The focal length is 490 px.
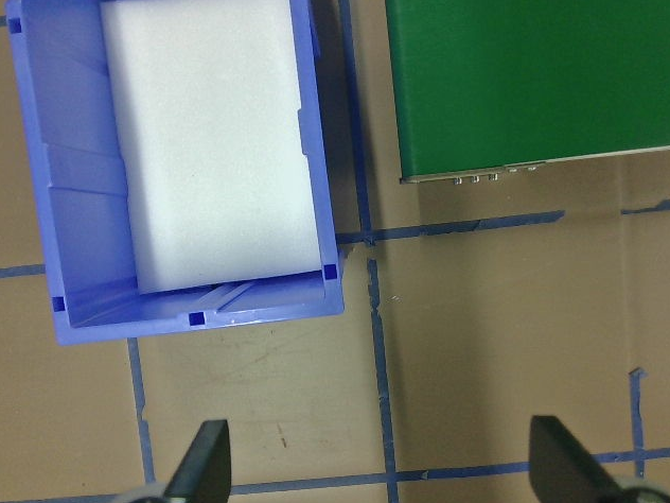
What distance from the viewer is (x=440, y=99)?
1.263 feet

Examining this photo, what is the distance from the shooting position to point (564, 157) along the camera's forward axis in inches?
15.31

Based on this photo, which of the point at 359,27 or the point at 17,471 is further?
the point at 17,471

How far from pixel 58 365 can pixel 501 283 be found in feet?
1.456

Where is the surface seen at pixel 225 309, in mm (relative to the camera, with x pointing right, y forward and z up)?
(-78, 350, -41)

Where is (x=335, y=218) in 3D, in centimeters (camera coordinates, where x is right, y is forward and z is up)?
(0.1, 46.6, 3.2)

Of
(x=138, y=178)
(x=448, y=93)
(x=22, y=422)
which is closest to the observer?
(x=448, y=93)

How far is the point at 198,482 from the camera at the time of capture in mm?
111

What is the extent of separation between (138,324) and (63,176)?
0.121m

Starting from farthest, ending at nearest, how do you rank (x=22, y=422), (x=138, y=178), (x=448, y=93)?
(x=22, y=422)
(x=138, y=178)
(x=448, y=93)

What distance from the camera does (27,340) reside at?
492 mm

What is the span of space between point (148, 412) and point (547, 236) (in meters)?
0.425

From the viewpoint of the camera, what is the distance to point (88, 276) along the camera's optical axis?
1.232 feet

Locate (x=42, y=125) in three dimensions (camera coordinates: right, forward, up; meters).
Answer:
(-0.203, 0.342, 0.087)

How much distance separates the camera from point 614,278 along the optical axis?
1.500 feet

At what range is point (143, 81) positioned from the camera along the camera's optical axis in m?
0.436

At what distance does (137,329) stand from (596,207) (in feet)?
1.335

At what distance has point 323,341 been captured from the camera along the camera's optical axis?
477 mm

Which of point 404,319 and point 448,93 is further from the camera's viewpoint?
point 404,319

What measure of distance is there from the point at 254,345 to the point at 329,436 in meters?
0.117

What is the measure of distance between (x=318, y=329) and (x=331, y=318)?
0.64 inches

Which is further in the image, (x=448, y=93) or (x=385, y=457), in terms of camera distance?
(x=385, y=457)

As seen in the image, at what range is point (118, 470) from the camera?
500 mm
